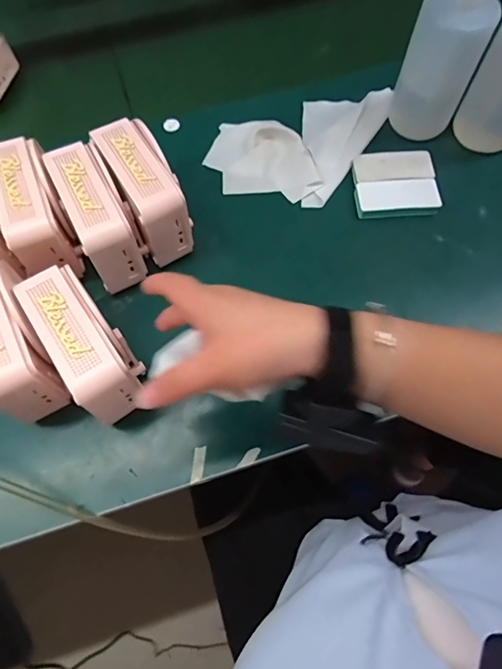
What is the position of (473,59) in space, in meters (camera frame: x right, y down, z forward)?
(0.237, -0.292, 0.476)

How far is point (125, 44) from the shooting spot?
658mm

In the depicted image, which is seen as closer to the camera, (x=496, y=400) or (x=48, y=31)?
(x=496, y=400)

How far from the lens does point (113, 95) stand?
60.8 cm

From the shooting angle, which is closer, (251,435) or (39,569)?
(251,435)

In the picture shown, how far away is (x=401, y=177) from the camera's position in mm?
512

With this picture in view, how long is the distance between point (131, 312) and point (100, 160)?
15.4 cm

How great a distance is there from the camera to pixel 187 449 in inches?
16.68

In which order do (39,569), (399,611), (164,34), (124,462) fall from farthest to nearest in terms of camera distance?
(164,34)
(39,569)
(124,462)
(399,611)

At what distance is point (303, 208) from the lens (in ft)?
1.703

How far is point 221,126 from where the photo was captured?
0.562 meters

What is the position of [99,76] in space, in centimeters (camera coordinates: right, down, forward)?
(-21.2, -36.1, 62.7)

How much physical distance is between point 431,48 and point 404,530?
18.45 inches

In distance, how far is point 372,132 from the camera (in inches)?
21.68

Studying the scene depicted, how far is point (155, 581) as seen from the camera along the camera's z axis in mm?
650

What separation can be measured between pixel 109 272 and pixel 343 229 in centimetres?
25.9

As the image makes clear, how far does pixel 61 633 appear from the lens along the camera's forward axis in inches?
22.65

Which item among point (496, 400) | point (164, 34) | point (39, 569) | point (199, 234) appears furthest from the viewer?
point (164, 34)

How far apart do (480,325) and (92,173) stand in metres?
0.423

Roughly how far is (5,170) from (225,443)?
0.329 m

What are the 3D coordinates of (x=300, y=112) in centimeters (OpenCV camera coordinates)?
(6.3, -28.2, 57.1)

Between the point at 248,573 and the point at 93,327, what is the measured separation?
41.1 cm

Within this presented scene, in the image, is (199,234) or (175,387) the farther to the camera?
(199,234)
